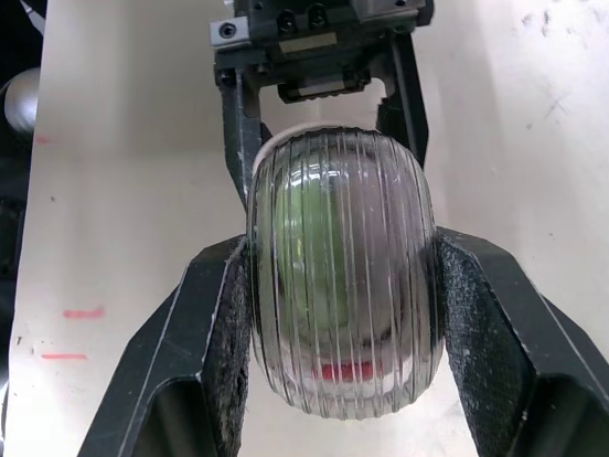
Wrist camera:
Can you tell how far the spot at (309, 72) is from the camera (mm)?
About 156 millimeters

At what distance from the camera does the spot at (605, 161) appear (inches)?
About 7.7 inches

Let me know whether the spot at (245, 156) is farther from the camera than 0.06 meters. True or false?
True

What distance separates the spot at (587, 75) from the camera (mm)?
About 202 millimeters

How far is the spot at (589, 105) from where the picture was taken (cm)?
About 20.0 centimeters

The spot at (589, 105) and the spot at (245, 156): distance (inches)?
About 6.6 inches

